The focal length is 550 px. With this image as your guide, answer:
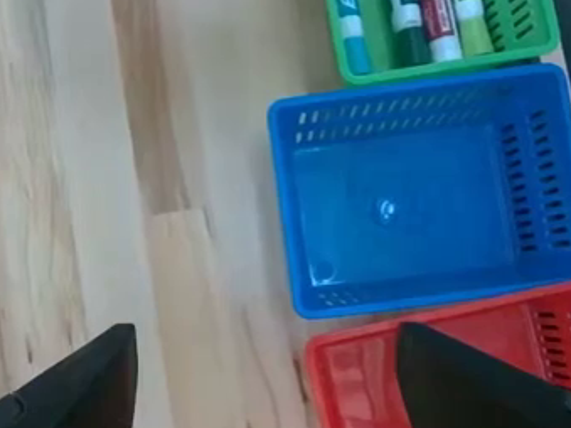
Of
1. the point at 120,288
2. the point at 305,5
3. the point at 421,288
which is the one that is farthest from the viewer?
the point at 305,5

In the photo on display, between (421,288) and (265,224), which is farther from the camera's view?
(265,224)

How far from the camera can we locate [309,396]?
12.75 inches

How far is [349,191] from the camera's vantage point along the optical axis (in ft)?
1.117

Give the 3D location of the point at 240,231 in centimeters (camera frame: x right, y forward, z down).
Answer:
(-2.9, 33.4, 1.1)

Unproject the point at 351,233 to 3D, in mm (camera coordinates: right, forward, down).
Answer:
(38, 337, 12)

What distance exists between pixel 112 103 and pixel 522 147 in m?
0.244

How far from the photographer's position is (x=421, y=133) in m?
0.348

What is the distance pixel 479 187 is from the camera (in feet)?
1.136

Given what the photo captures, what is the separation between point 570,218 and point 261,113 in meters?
0.179

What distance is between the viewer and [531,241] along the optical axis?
0.331m

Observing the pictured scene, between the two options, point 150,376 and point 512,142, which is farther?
point 512,142

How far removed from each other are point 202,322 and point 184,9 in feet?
0.651

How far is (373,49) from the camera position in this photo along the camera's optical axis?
0.348 meters

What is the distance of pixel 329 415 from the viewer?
0.280 meters

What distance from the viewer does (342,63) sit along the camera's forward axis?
294 mm

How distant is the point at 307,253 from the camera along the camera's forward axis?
33.3 centimetres

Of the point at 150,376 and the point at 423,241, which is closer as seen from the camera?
the point at 150,376

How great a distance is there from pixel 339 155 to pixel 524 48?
4.32 inches

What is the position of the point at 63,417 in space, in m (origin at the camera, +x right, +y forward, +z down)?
(-0.028, 0.064, 0.025)

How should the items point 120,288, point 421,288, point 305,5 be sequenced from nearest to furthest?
1. point 421,288
2. point 120,288
3. point 305,5

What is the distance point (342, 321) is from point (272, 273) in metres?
0.051

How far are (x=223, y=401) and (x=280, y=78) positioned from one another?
20.2cm
